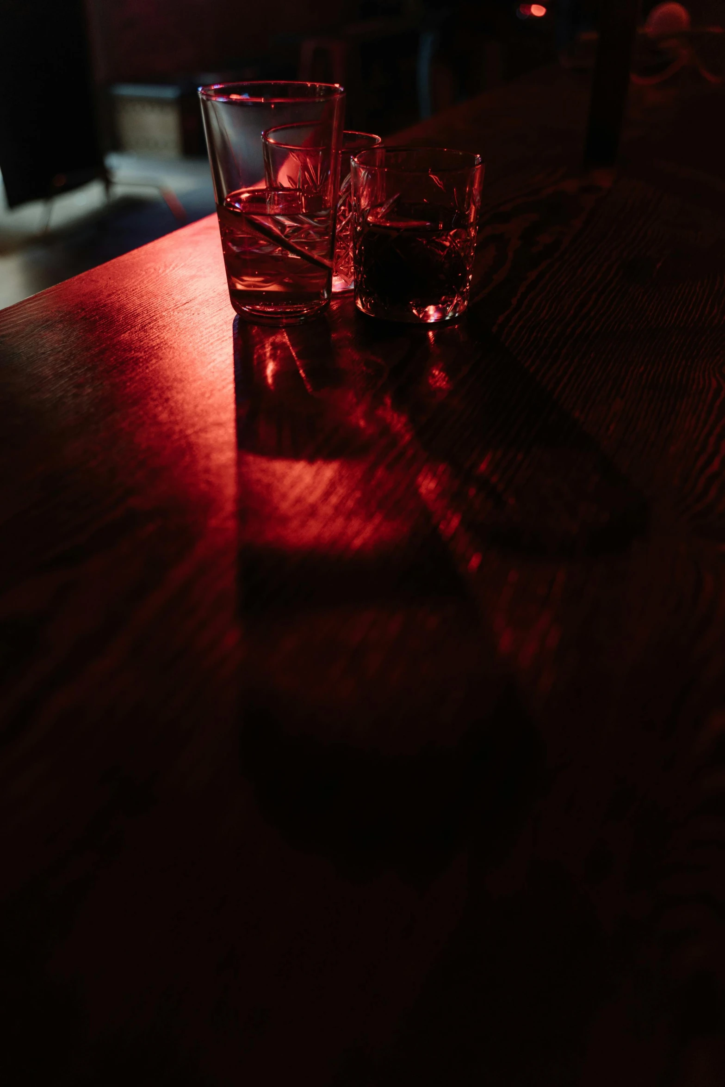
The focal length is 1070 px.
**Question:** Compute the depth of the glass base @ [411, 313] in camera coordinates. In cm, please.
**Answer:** 65.7 cm from the camera.

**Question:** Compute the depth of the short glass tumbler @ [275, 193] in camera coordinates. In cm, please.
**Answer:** 63.2 cm from the camera.

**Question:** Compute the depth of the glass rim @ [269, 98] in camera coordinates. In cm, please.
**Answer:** 62.8 cm from the camera.

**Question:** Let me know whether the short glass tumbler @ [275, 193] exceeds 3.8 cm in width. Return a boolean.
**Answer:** True

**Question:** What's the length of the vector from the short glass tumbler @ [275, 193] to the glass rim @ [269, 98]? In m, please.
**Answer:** Approximately 0.054 m.

